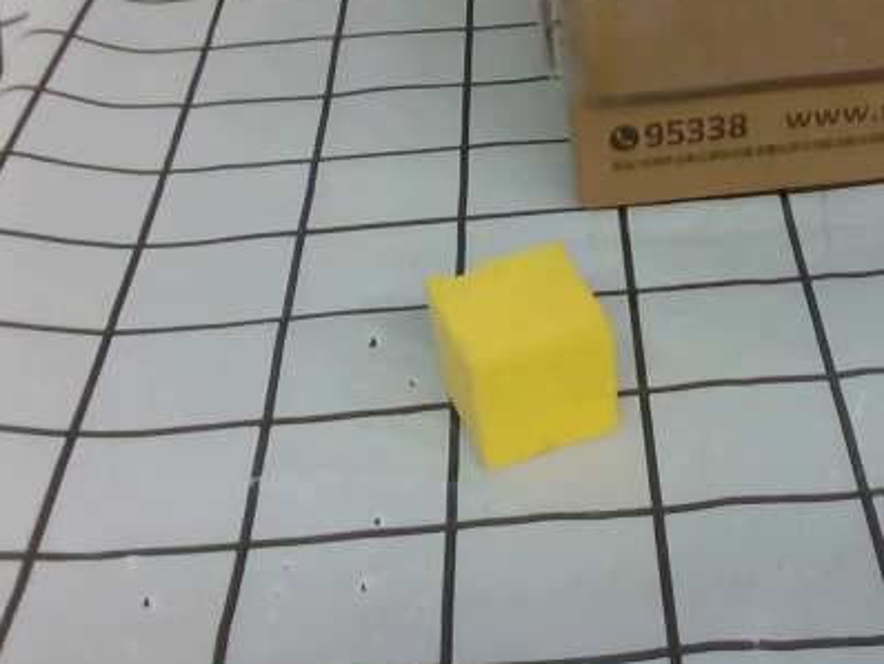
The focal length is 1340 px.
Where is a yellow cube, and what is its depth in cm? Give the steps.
Position in the image: (518, 325)
Edges: (500, 260), (556, 447)
Span in the image = sqrt((556 - 500)^2 + (447 - 260)^2) = 195 px
Real span: about 4.9 cm
Depth = focal length * real span / span in the image = 1340 * 4.9 / 195 = 33.7 cm
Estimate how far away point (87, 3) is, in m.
0.531
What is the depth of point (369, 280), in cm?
39.2
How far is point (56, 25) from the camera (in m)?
0.512
